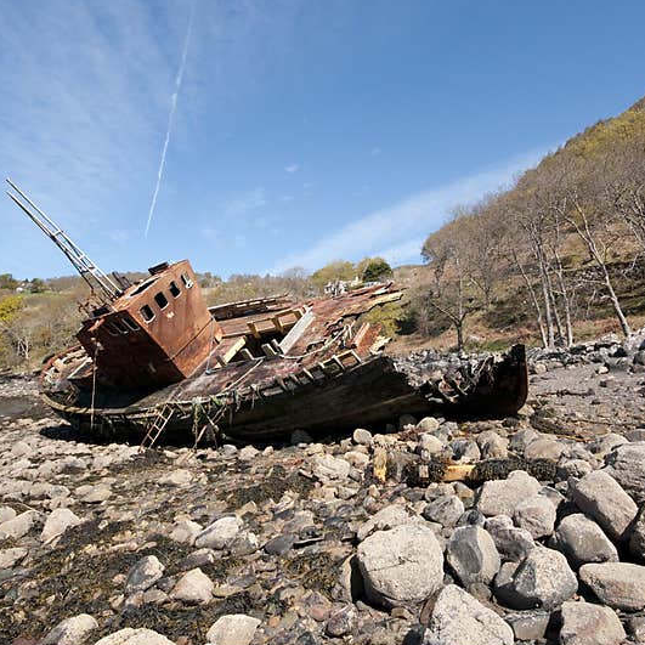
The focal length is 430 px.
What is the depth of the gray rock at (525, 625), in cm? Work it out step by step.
Endpoints: (505, 620), (550, 620)
Physical span: about 35.8 cm
Span in the image = 550 - 505 = 45 px
Depth = focal length * physical span / span in the image = 430 * 35.8 / 45 = 342.1 cm
